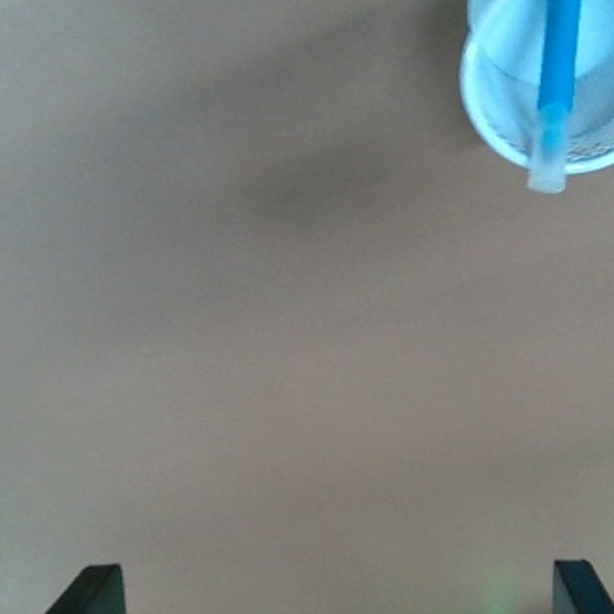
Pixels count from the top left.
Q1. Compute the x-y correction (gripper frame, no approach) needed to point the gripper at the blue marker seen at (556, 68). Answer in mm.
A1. Right: 87 millimeters and up: 147 millimeters.

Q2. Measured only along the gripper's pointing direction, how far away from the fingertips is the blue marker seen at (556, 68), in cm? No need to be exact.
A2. 17 centimeters.

